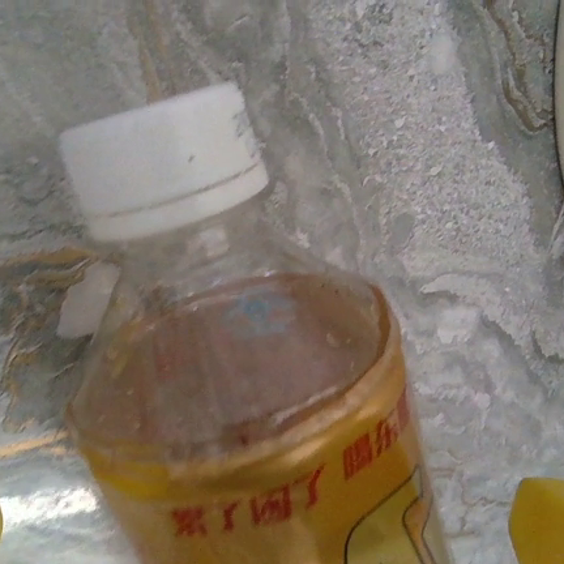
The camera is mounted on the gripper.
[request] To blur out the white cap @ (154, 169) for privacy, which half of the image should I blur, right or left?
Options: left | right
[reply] left
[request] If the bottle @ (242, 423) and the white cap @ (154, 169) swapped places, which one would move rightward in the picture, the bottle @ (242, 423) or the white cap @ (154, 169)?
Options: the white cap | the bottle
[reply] the white cap
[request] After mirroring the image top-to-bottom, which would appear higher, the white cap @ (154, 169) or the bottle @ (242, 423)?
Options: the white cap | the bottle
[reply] the bottle
